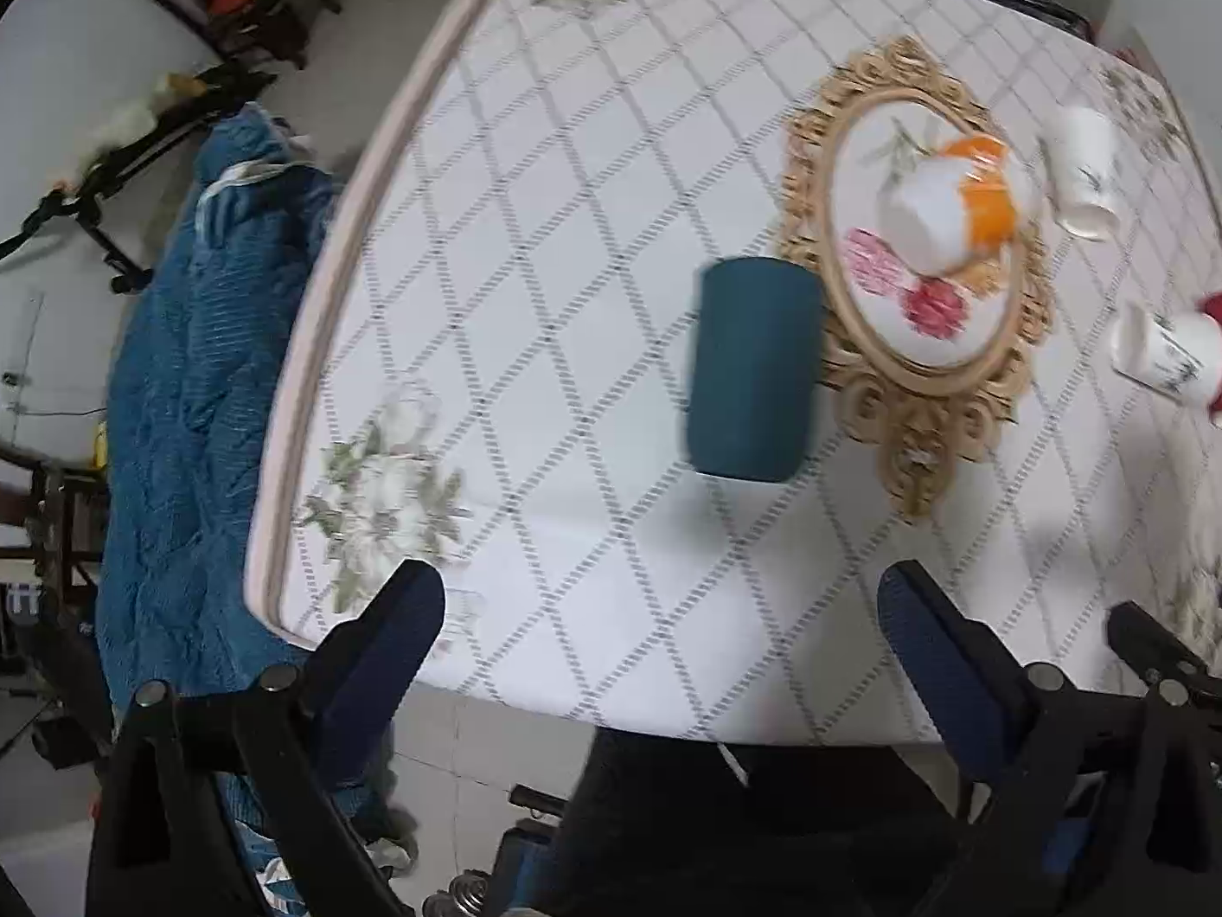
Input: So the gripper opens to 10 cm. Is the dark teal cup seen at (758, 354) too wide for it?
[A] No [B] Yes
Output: [A] No
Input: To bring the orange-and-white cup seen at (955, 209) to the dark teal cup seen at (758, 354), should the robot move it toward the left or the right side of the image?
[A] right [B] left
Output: [B] left
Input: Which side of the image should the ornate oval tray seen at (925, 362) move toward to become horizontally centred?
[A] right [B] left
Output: [B] left
